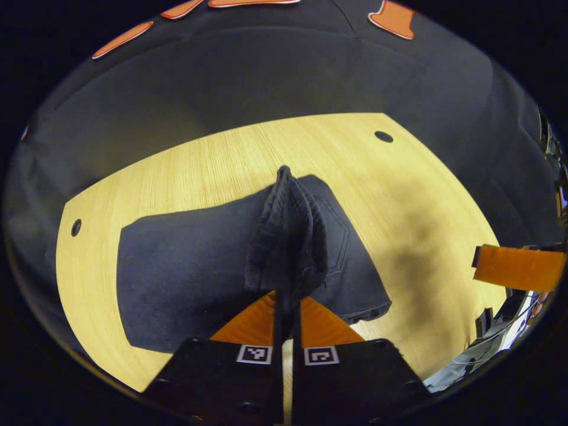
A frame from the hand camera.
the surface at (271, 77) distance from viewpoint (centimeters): 28.8
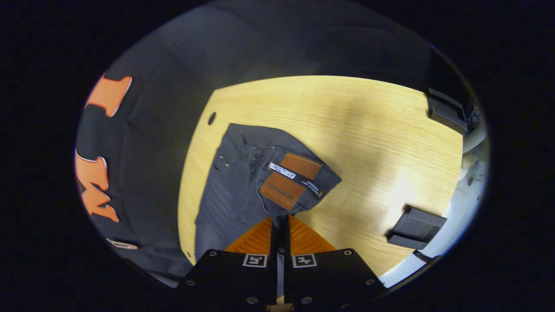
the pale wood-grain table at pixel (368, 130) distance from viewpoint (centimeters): 15.6
